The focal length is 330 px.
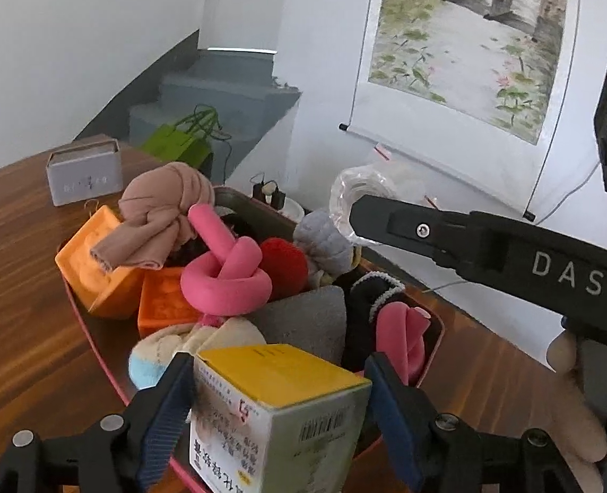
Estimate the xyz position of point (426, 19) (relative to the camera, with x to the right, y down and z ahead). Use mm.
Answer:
(430, -783, 865)

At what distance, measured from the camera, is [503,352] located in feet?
0.86

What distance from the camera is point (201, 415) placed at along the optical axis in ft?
0.31

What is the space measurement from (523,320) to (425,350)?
1106 mm

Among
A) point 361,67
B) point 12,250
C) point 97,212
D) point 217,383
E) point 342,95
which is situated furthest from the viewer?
point 342,95

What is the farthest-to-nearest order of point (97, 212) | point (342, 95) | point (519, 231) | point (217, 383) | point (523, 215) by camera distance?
point (342, 95) > point (523, 215) > point (97, 212) > point (217, 383) > point (519, 231)

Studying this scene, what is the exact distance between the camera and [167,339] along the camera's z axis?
0.437ft

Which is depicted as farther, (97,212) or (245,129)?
(245,129)

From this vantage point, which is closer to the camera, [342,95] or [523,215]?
[523,215]

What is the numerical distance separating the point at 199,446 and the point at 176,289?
0.371 ft

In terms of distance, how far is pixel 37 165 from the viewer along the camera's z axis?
463mm

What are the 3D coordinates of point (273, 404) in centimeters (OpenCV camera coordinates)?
(-0.7, 4.0, 7.5)

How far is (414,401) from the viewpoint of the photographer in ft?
0.27

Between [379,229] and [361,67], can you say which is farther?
[361,67]

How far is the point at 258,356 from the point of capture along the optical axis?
0.11 metres

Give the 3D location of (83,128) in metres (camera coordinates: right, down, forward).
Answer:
(-1.225, -0.704, 1.455)

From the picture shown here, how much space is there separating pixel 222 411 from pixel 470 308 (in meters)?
1.25

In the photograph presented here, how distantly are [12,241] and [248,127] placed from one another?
1.17 metres

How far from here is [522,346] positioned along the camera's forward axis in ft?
3.28

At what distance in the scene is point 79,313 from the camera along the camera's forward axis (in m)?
0.15

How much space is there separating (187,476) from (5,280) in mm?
292

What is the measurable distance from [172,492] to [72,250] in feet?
0.54

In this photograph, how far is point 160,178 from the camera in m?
0.19
